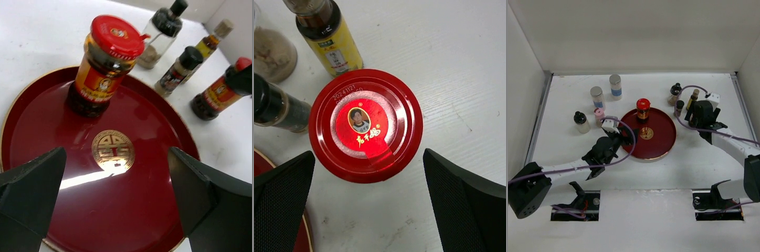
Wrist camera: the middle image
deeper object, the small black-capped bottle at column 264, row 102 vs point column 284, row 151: point column 284, row 151
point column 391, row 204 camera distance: 23.8 cm
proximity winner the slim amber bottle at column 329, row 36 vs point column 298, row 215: point column 298, row 215
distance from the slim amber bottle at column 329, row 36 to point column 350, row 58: 4.5 cm
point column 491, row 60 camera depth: 25.4 cm
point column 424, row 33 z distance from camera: 26.4 cm
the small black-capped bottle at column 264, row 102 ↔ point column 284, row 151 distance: 11.5 cm
